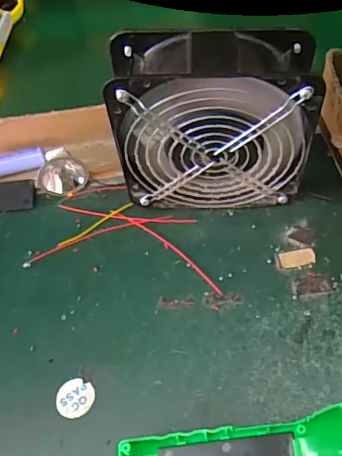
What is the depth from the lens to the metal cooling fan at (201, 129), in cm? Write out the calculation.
Edges: (103, 98), (323, 98)
True size across the view ≈ 17.8 cm
Size in the image = 323 - 103 = 220 px
Focal length ≈ 470 px
Distance from the camera = focal length · true size / size in the image = 470 · 17.8 / 220 = 38.0 cm
